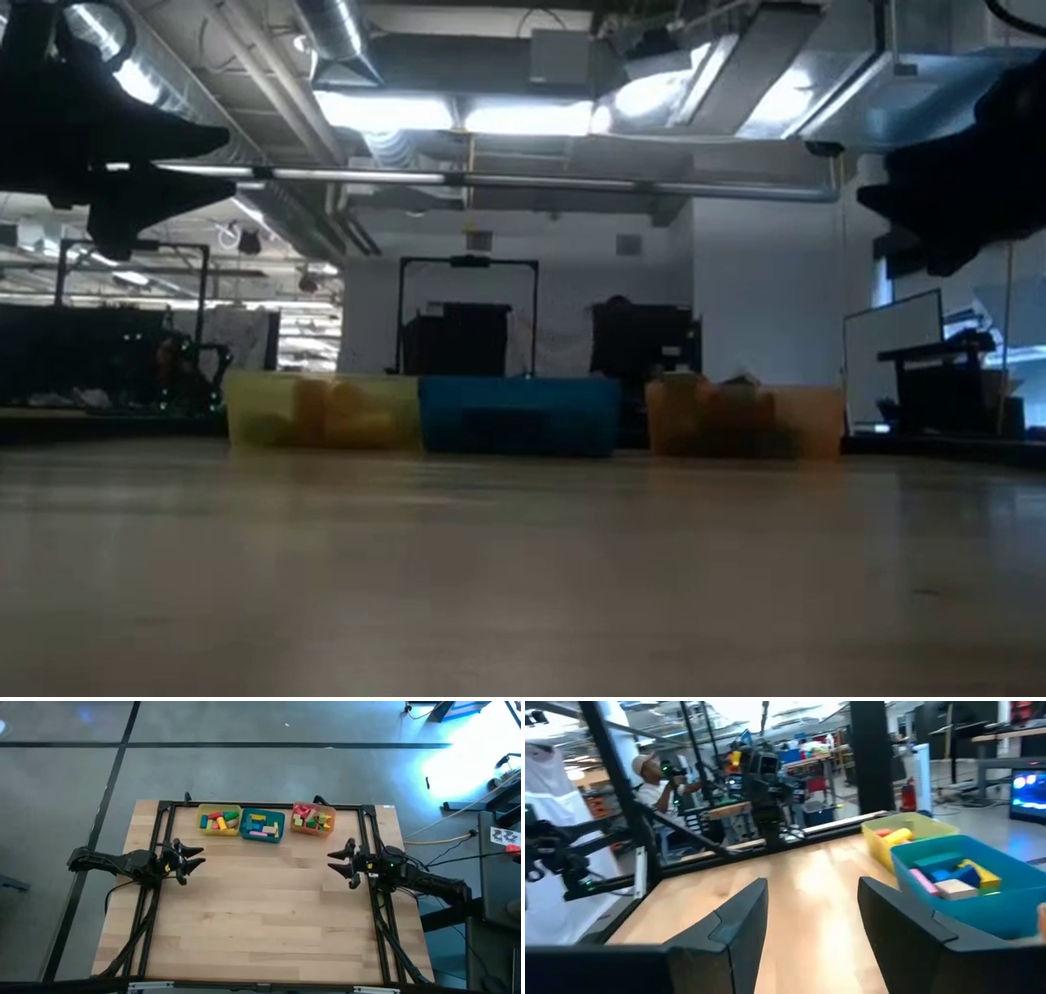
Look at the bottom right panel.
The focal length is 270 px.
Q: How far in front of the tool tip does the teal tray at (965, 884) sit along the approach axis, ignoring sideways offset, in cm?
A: Around 19.3 centimetres to go.
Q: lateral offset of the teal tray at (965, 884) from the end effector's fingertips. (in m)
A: Should be 0.214 metres right.
